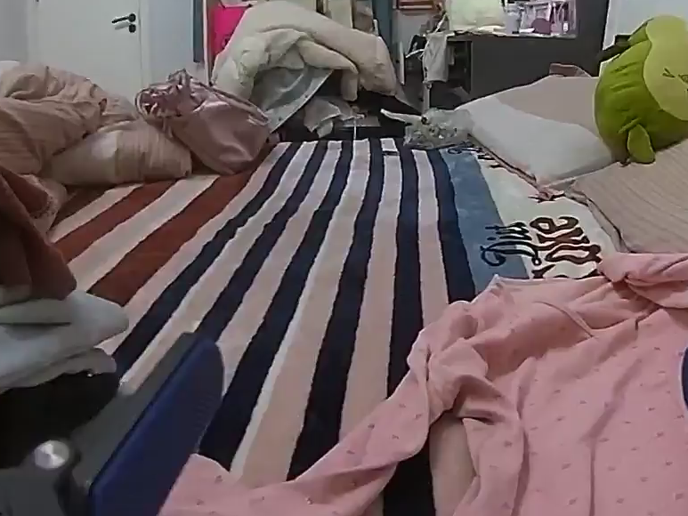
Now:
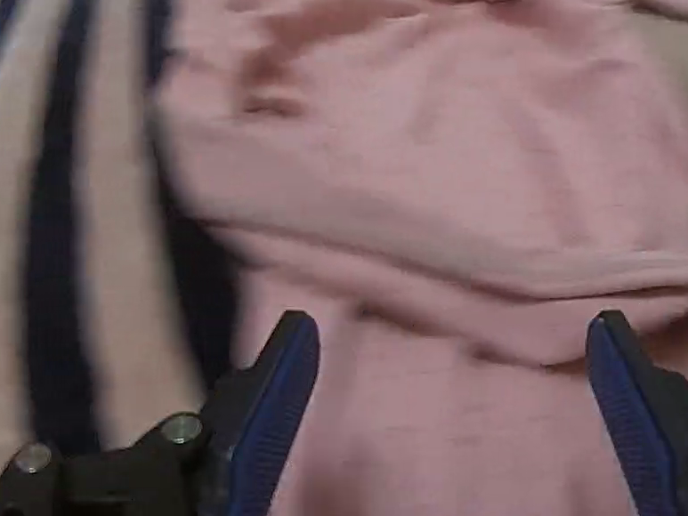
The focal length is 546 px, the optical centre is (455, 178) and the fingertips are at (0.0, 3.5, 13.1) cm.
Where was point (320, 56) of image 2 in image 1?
[528, 370]
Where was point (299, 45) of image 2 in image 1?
[510, 364]
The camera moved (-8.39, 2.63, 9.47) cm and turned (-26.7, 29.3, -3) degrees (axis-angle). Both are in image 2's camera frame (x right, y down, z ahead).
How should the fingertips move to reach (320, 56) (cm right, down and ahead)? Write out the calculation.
Same point in image 1: (528, 370)
Lens distortion: too large to triangulate
Estimated depth ≈ 33.3 cm
Right of the camera ≈ -8.6 cm
Down from the camera ≈ -7.8 cm
From the fingertips = (right, down, depth) - fingertips = (-8.6, -7.8, 33.3) - (0.0, 3.5, 13.1) = (-8.6, -11.3, 20.2) cm
Between the fingers? no
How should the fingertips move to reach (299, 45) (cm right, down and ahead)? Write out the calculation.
Same point in image 1: (510, 364)
Lens distortion: too large to triangulate
Estimated depth ≈ 32.9 cm
Right of the camera ≈ -9.9 cm
Down from the camera ≈ -8.4 cm
From the fingertips = (right, down, depth) - fingertips = (-9.9, -8.4, 32.9) - (0.0, 3.5, 13.1) = (-9.9, -11.9, 19.8) cm
Between the fingers? no
